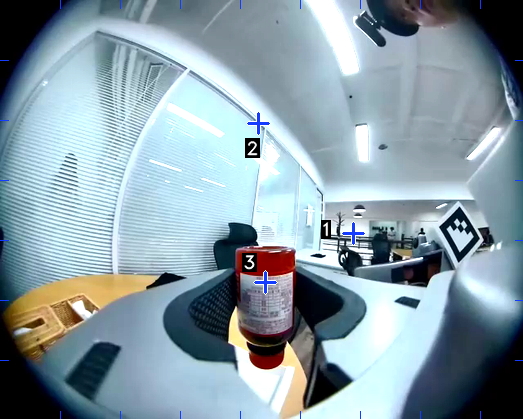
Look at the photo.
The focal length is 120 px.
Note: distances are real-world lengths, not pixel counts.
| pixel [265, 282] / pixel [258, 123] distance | 1.62 m. |
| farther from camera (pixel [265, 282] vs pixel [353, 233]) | Pixel [353, 233]. |
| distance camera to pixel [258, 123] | 1.30 m. |
